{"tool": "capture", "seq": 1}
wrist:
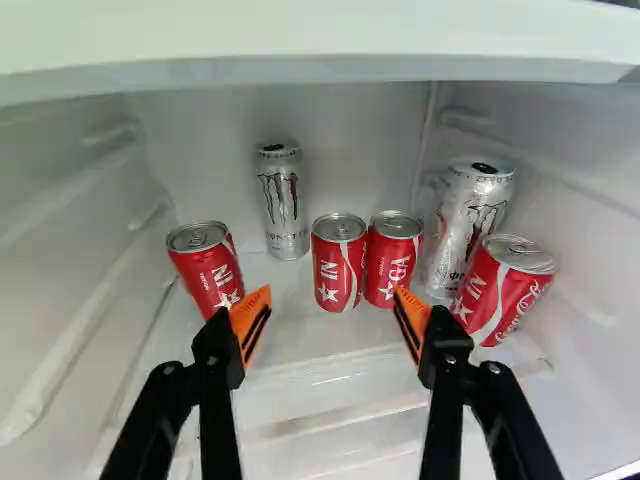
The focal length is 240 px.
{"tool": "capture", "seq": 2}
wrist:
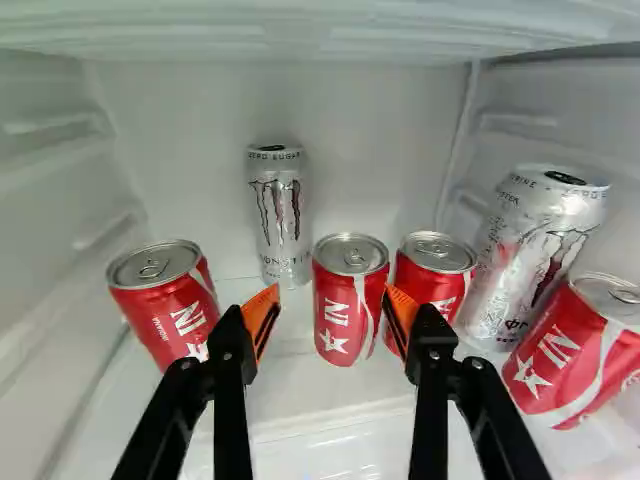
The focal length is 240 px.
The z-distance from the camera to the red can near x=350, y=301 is 16.1 centimeters.
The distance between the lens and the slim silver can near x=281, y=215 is 23.1 centimeters.
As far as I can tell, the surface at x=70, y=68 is 17.8 centimeters from the camera.
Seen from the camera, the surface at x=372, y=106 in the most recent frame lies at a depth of 25.2 centimeters.
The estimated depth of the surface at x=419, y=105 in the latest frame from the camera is 25.8 centimeters.
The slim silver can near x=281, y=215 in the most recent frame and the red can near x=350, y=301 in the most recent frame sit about 11.5 centimeters from each other.
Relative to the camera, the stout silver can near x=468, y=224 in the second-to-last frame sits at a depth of 22.6 centimeters.
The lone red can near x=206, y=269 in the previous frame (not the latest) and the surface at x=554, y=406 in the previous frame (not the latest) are 34.4 centimeters apart.
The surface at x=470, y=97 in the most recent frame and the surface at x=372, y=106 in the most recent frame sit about 10.9 centimeters from each other.
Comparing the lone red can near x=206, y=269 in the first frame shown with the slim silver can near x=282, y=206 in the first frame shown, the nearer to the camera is the lone red can.
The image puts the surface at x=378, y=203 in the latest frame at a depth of 31.0 centimeters.
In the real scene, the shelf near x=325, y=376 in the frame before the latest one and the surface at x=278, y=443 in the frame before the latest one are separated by 6.3 centimeters, point to point.
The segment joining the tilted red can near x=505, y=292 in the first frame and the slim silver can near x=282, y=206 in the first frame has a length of 24.8 centimeters.
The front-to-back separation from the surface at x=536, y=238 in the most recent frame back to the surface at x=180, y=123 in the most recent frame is 7.7 centimeters.
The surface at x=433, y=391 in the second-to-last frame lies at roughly 10.2 centimeters from the camera.
